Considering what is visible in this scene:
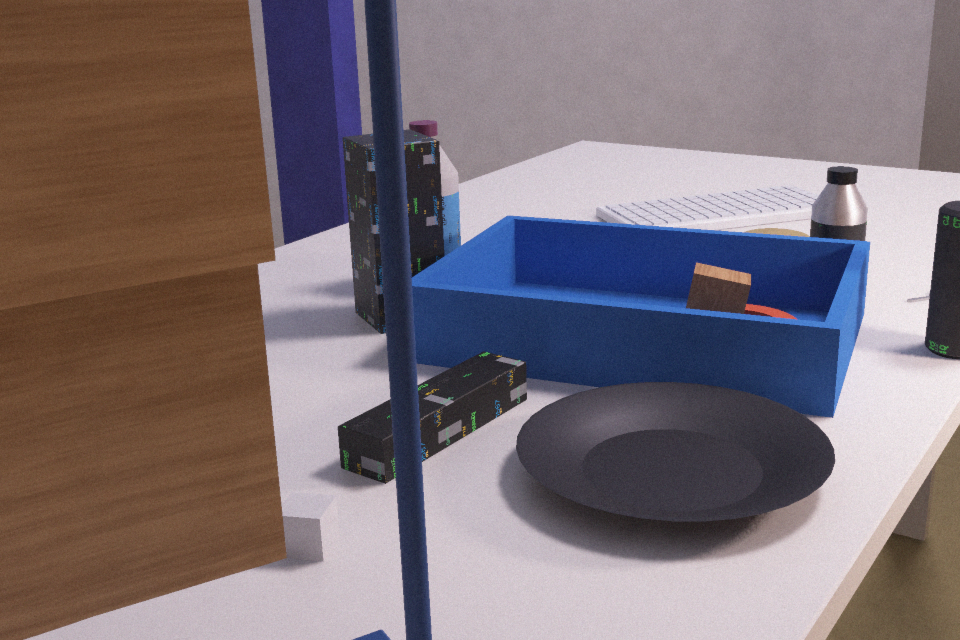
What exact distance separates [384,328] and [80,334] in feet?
2.23

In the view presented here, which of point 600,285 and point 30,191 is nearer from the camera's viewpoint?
point 30,191

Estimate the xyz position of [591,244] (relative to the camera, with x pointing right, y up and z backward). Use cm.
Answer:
(11.9, 8.0, -119.2)

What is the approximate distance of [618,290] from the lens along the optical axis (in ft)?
3.93

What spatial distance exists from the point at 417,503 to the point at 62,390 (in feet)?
0.54

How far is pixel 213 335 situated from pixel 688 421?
506 mm

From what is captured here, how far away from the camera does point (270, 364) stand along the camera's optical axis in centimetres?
104.1

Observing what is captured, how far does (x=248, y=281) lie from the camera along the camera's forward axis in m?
0.46

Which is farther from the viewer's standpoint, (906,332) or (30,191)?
(906,332)

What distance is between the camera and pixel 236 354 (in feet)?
1.52

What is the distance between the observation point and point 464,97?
147.03 inches

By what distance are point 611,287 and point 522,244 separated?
4.27 inches

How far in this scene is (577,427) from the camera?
863 mm

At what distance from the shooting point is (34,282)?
392 millimetres

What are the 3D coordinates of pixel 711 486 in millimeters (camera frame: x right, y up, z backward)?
(162, -116, -784)

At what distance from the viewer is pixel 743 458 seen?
822mm

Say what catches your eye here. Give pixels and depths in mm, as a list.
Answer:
- plate (675, 451): 836 mm
- keyboard (716, 209): 1460 mm

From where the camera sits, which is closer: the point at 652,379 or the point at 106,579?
the point at 106,579
